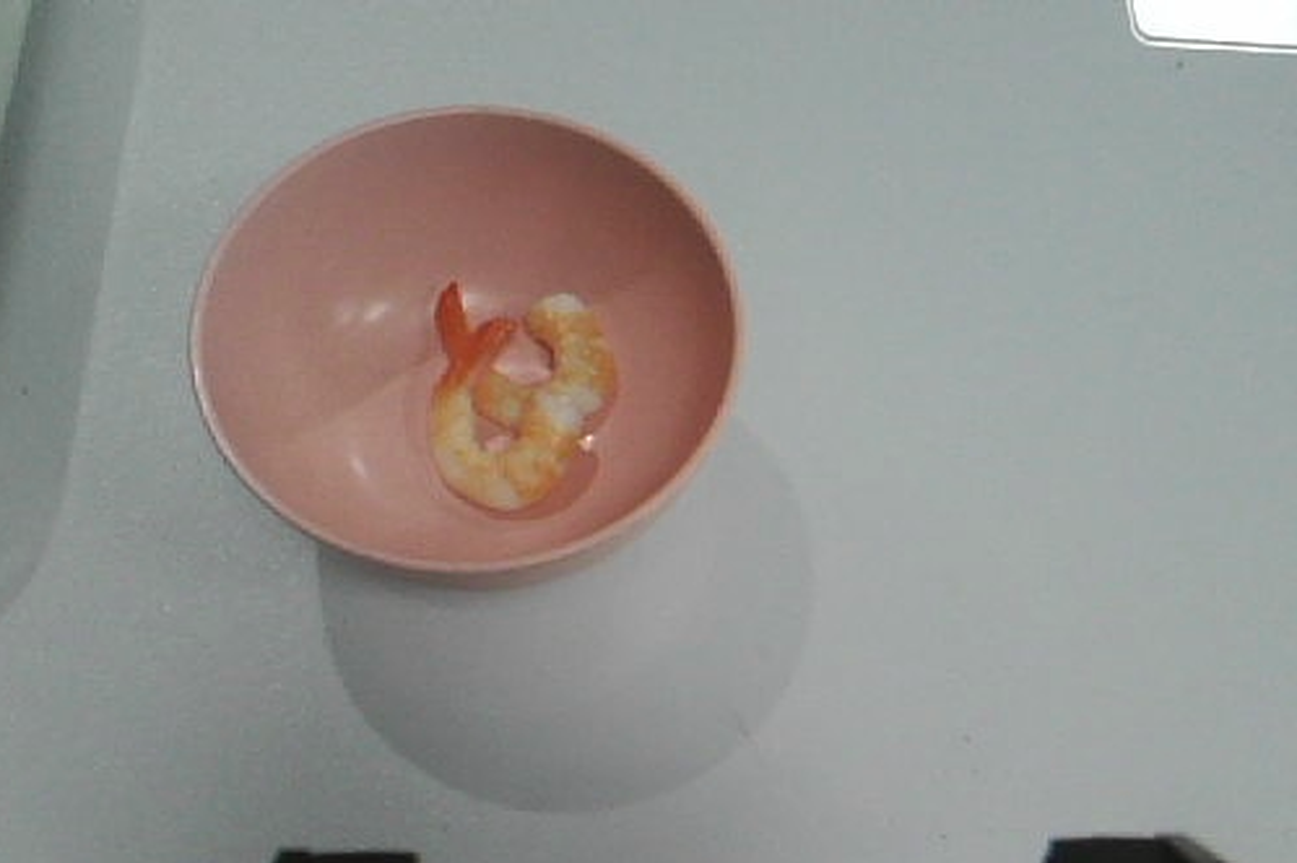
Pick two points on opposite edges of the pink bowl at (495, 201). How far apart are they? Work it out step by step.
True size ~ 13.2 cm
Edge pixels: (199, 296), (732, 385)
Size in the image = sqrt((732 - 199)**2 + (385 - 296)**2) = 540 px
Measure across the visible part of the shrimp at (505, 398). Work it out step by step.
True size ~ 4.7 cm
Edge pixels: (435, 396), (604, 401)
Size in the image = sqrt((604 - 435)**2 + (401 - 396)**2) = 169 px
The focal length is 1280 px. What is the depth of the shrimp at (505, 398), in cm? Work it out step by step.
Distance from the camera = focal length * true size / size in the image = 1280 * 4.7 / 169 = 35.6 cm
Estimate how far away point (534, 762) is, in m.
0.339
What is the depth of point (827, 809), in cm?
34.0
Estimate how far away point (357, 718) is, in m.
0.340
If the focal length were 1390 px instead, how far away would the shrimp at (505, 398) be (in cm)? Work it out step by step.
Distance from the camera = focal length * true size / size in the image = 1390 * 4.7 / 169 = 38.7 cm
